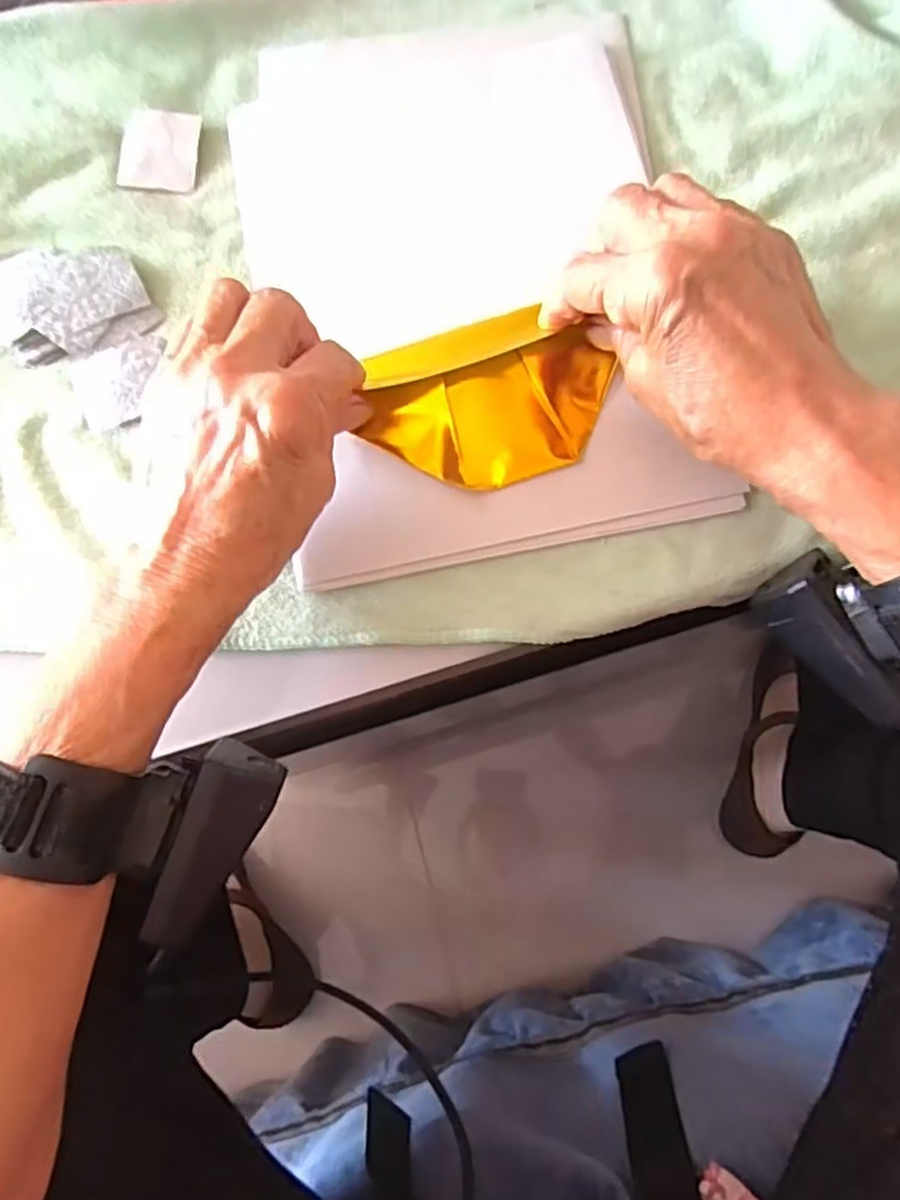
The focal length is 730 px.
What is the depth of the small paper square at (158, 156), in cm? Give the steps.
Endpoints: (163, 110), (154, 192)
Real size ≈ 4.1 cm
Apparent size = √((163 - 154)² + (192 - 110)²) = 82 px
Distance = focal length · real size / apparent size = 730 · 4.1 / 82 = 36.5 cm
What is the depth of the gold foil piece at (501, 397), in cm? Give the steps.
Endpoints: (358, 436), (614, 355)
Real size ≈ 11.7 cm
Apparent size = √((614 - 358)² + (436 - 355)²) = 269 px
Distance = focal length · real size / apparent size = 730 · 11.7 / 269 = 31.8 cm
